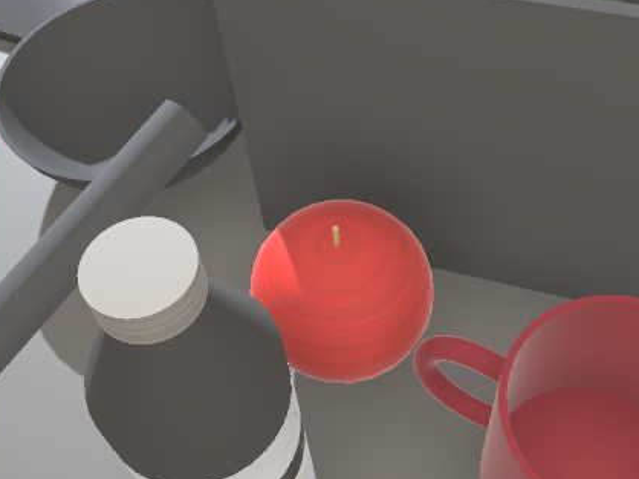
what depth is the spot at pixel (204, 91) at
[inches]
19 inches
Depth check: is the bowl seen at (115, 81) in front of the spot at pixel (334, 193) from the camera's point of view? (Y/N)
N
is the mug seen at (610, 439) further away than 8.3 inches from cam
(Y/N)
Y
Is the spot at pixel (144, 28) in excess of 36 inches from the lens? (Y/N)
N
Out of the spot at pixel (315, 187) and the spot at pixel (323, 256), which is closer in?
The spot at pixel (323, 256)
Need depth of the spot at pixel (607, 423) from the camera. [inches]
14 inches
